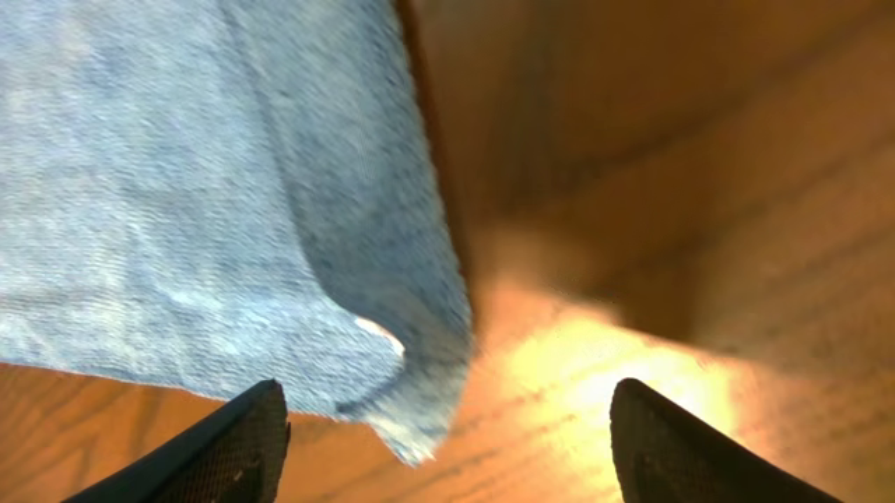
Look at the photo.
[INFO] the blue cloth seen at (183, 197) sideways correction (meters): left 0.089
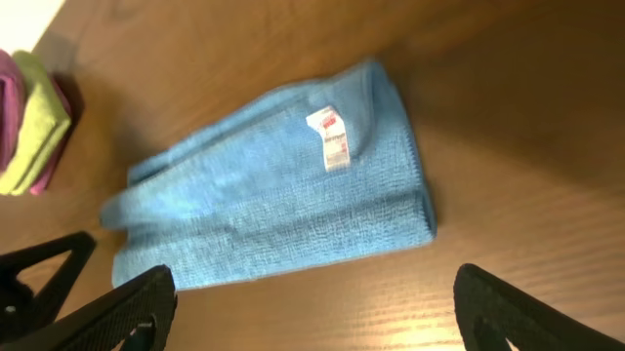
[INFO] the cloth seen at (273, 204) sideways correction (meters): left 0.026
